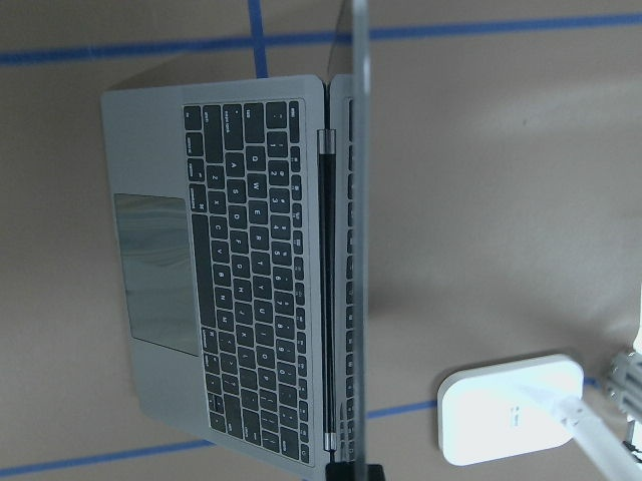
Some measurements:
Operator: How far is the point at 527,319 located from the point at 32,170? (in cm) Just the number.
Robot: 50.5
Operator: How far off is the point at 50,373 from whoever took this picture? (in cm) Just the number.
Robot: 45.4
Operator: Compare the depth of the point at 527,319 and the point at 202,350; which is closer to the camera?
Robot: point at 202,350
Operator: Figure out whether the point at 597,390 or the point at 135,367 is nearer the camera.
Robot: point at 135,367
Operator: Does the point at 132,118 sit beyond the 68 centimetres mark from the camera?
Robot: Nope.
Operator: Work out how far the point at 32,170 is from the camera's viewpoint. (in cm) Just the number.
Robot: 40.1
